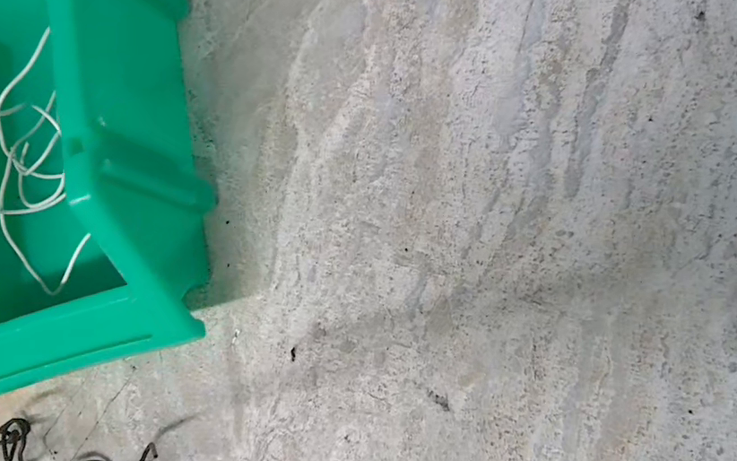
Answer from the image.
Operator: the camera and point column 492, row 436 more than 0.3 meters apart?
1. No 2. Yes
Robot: 1
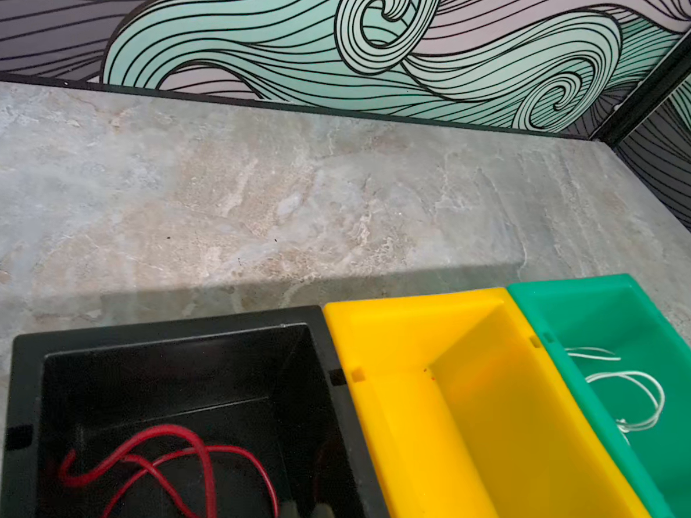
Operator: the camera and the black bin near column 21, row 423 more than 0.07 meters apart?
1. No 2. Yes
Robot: 2
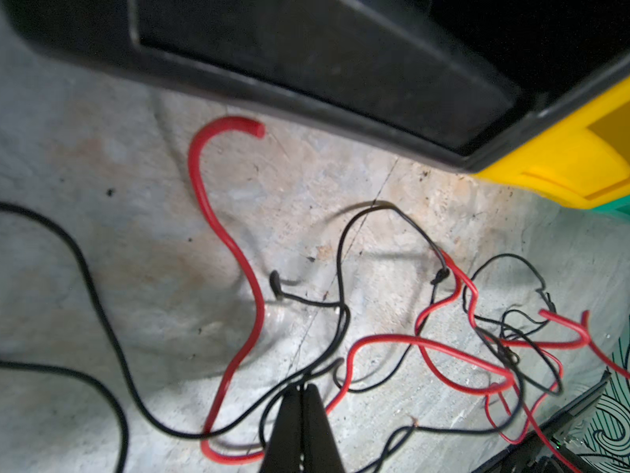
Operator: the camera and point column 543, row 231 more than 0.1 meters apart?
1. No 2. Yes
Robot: 2
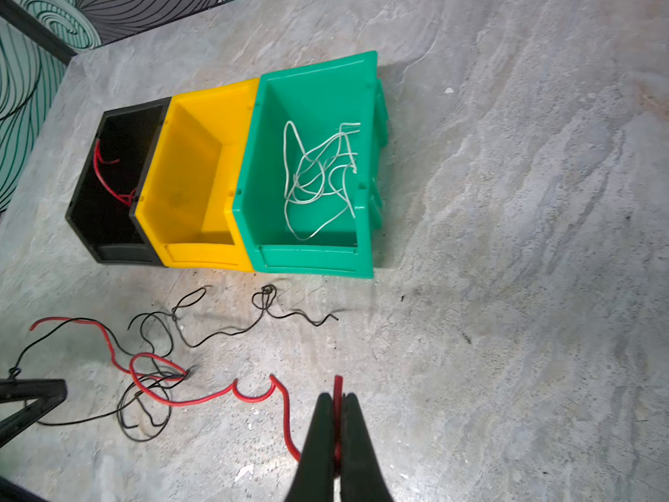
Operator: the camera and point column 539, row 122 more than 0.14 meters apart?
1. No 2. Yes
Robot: 2
